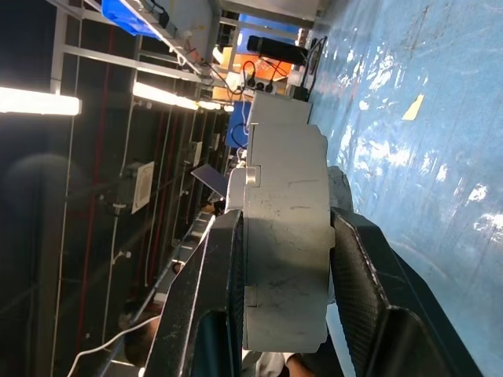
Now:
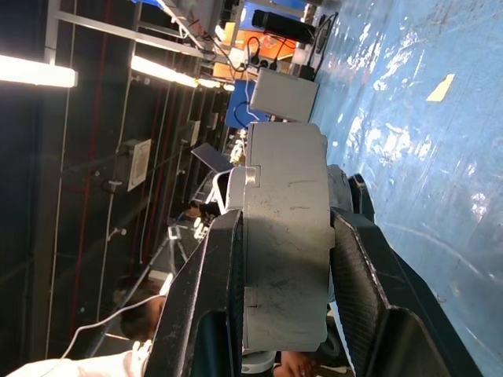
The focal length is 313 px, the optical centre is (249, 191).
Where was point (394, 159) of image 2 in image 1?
[377, 174]
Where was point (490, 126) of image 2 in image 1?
[453, 142]
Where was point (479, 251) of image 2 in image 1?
[448, 258]
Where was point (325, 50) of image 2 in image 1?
[317, 71]
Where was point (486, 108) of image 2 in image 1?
[449, 126]
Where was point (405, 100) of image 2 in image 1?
[385, 118]
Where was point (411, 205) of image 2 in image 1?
[392, 217]
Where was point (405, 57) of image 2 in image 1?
[384, 79]
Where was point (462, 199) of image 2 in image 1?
[433, 210]
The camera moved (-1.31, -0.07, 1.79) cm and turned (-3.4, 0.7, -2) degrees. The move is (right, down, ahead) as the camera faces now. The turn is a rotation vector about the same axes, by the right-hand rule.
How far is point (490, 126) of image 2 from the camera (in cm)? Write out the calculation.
Match in image 1: (453, 142)
Lens distortion: small
With the camera's turn undone = (453, 142) rotated by (3.4, -0.7, 2) degrees = (452, 130)
Disparity in x = 452 − 490 = -38 px
Pixels from centre = 452 − 249 = 203 px
Depth = (focal length × move right − pixels from centre × move ahead) / disparity = (313 × (-1.31) − 203 × 1.79) / (-38) = (-410.03 − 363.37) / (-38) = -773.4 / (-38) = 20.4 cm
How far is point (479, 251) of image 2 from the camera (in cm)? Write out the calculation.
Match in image 1: (448, 258)
Lens distortion: small
With the camera's turn undone = (448, 258) rotated by (3.4, -0.7, 2) degrees = (438, 245)
Disparity in x = 438 − 479 = -41 px
Pixels from centre = 438 − 249 = 189 px
Depth = (focal length × move right − pixels from centre × move ahead) / disparity = (313 × (-1.31) − 189 × 1.79) / (-41) = (-410.03 − 338.31) / (-41) = -748.34 / (-41) = 18.3 cm
